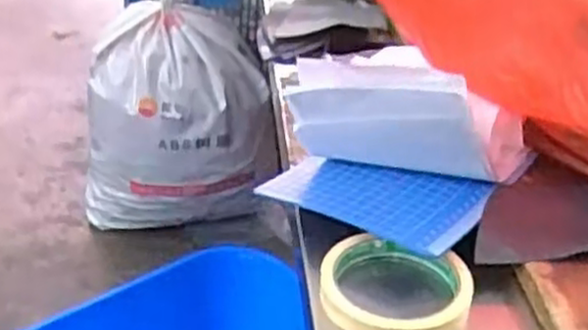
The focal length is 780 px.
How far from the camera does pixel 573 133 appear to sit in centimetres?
56.0

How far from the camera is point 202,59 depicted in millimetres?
1547

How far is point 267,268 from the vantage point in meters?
1.39

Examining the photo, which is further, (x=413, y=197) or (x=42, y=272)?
(x=42, y=272)

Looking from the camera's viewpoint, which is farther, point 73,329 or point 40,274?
point 40,274

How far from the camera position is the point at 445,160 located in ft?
1.83

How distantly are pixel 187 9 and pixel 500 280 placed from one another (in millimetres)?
1169

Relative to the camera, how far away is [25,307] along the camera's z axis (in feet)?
4.96

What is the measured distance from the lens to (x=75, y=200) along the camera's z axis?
1.83 meters

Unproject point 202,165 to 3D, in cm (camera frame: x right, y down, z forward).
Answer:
(-18.7, 0.0, 158.7)

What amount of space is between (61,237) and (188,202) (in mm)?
294

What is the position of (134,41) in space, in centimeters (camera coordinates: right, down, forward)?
(-31.9, -24.7, 155.0)

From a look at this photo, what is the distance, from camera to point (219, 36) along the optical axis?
5.265 ft

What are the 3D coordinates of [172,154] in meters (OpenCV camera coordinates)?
(-0.240, -0.021, 1.539)

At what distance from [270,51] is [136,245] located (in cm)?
100.4

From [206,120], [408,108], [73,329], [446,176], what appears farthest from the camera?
[206,120]

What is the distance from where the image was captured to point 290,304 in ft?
4.56

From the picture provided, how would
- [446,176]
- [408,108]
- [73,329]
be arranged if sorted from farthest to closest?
[73,329], [446,176], [408,108]

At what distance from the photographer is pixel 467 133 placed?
523 millimetres

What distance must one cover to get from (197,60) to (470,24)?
100.5 cm

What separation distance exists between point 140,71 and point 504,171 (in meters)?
1.05

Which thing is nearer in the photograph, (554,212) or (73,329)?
(554,212)

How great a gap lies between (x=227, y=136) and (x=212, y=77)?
0.12 meters
